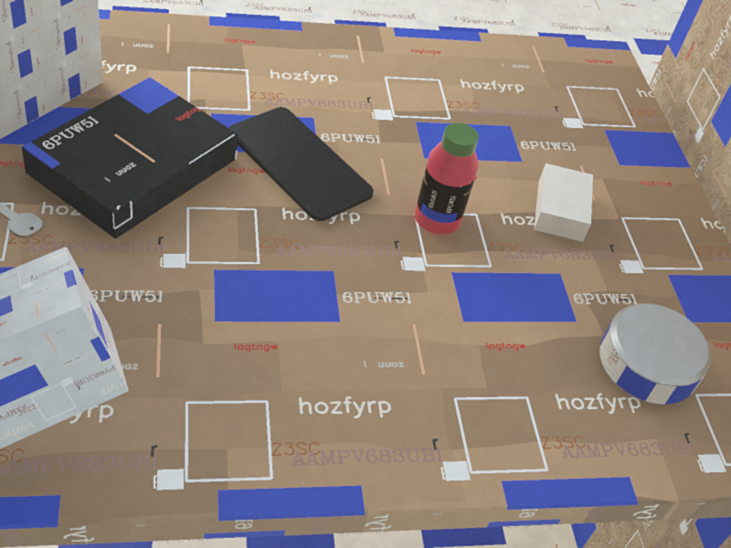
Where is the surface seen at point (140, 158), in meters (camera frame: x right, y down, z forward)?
(-0.198, -0.102, 0.833)

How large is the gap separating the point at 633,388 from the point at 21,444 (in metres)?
0.470

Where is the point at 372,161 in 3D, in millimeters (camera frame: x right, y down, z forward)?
(7, -110, 926)

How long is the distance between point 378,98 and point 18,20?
1.190ft

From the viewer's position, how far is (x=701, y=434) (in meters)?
0.762

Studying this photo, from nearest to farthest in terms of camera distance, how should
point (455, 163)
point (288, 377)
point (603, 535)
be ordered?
1. point (288, 377)
2. point (455, 163)
3. point (603, 535)

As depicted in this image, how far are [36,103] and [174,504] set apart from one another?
1.407 ft

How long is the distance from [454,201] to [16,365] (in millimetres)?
421

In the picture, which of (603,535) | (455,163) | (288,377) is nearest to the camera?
(288,377)

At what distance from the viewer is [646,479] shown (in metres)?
0.724

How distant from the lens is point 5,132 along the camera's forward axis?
869 mm

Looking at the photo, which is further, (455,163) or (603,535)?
(603,535)

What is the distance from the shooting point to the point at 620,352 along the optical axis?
2.505 feet

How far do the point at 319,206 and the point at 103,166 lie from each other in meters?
0.191

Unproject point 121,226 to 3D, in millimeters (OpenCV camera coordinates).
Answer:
(-207, -40, 805)

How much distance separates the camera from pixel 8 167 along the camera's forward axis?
846 mm

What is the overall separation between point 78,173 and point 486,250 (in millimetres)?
366

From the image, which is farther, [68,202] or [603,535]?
[603,535]

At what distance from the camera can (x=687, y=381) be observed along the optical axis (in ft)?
2.473

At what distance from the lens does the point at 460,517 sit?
0.691 metres

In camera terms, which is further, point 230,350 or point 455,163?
point 455,163

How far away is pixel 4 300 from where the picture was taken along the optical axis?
0.570 m

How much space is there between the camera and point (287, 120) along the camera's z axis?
3.070ft
